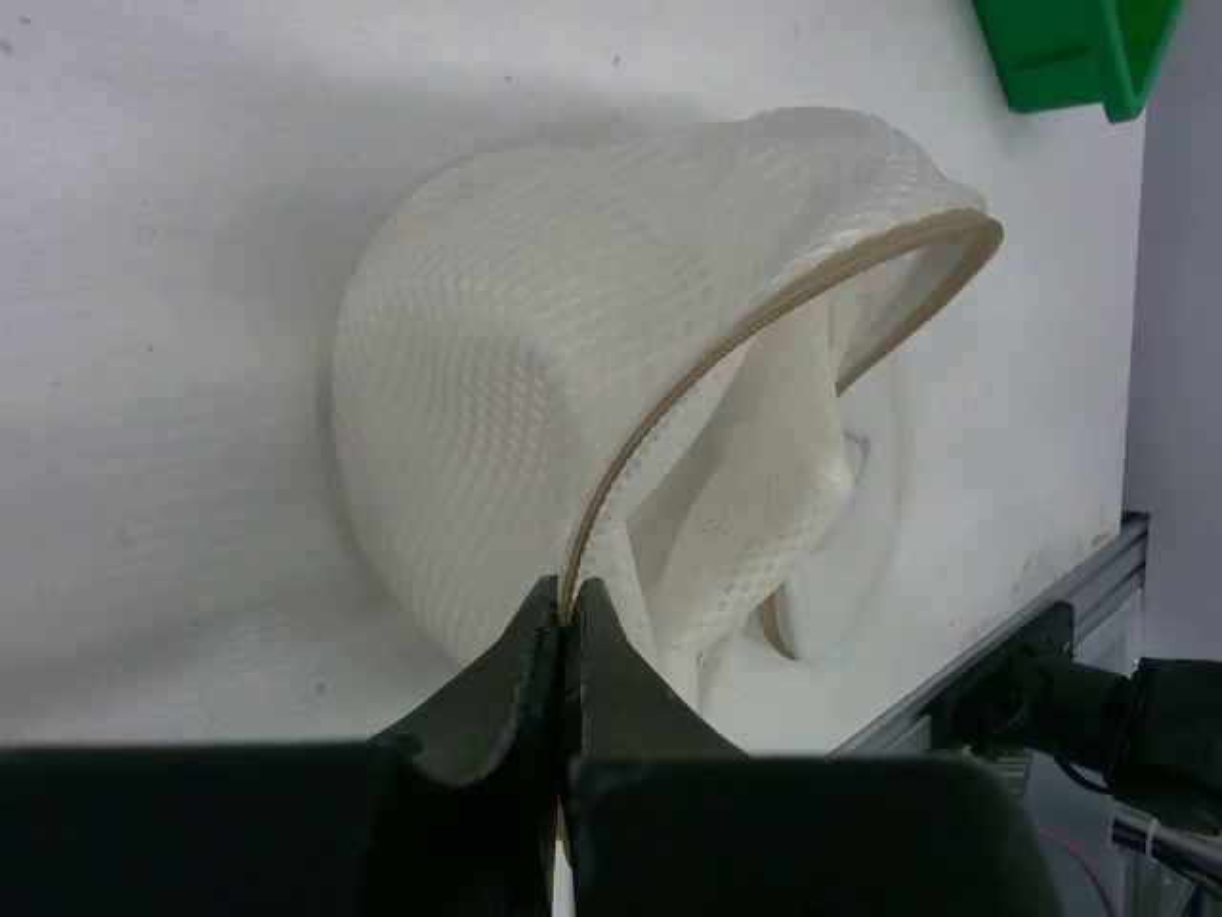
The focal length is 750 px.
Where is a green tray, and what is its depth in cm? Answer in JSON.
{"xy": [1062, 52], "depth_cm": 38.2}
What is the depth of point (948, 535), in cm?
43.3
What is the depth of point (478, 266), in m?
0.16
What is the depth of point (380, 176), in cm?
19.6
